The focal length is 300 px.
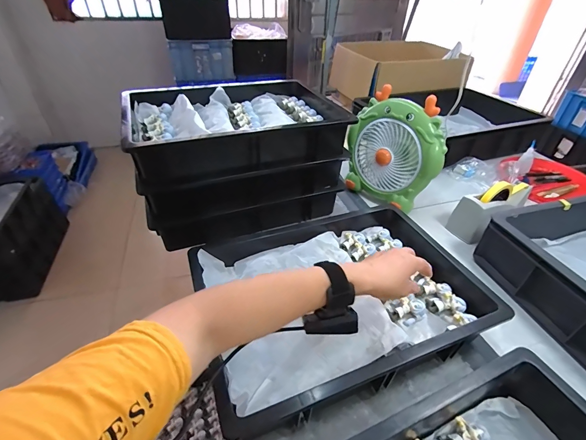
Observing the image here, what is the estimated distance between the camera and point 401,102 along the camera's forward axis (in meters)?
0.739

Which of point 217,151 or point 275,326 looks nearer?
point 275,326

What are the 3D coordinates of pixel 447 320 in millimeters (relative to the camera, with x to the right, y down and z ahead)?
(267, 173, 527)

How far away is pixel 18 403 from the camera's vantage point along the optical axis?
0.192 meters

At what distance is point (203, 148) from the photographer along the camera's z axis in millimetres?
570

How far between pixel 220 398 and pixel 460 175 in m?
0.975

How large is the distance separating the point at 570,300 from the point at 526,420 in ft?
0.709

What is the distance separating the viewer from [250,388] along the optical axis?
0.411m

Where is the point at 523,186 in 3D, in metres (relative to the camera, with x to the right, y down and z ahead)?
(0.580, -0.083, 0.767)

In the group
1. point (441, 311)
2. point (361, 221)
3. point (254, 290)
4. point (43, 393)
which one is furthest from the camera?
point (361, 221)

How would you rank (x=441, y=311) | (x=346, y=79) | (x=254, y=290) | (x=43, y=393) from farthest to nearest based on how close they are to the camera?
(x=346, y=79), (x=441, y=311), (x=254, y=290), (x=43, y=393)

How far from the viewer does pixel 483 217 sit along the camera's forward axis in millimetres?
697

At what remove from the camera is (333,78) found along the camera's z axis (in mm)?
1698

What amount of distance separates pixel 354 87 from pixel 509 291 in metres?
1.366

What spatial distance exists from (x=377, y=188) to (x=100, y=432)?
762mm

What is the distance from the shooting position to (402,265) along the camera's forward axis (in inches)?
15.57

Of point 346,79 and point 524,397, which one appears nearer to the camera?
point 524,397

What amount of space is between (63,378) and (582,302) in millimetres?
685

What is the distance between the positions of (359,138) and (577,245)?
1.882 feet

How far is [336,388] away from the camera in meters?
0.377

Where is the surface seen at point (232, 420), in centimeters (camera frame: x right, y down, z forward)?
(-6.7, 22.3, 33.9)

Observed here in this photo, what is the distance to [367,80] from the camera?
1611mm

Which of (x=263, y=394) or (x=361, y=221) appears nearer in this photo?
(x=263, y=394)
